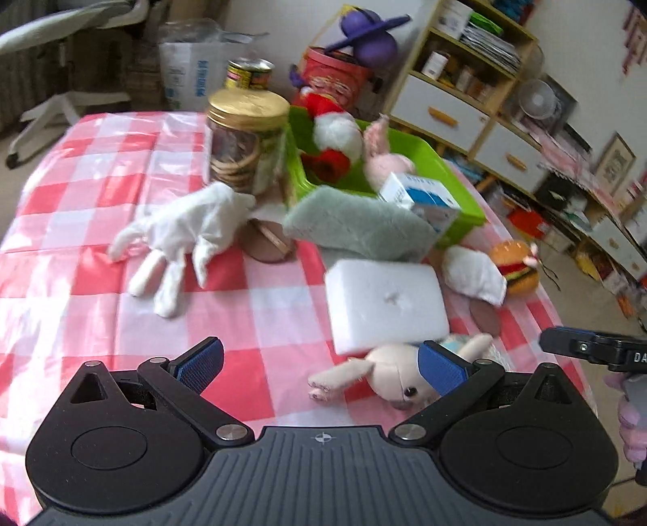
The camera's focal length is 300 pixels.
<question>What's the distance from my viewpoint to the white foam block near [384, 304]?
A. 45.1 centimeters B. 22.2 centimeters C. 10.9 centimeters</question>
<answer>B</answer>
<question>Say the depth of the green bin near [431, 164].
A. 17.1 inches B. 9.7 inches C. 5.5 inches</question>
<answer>A</answer>
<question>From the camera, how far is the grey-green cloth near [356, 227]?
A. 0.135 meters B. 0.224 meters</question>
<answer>B</answer>
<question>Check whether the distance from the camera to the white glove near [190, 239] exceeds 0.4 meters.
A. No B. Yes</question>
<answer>A</answer>
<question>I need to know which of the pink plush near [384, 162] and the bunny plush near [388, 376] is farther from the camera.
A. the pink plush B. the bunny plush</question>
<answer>A</answer>
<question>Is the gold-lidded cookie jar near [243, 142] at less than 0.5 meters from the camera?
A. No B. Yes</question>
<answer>B</answer>
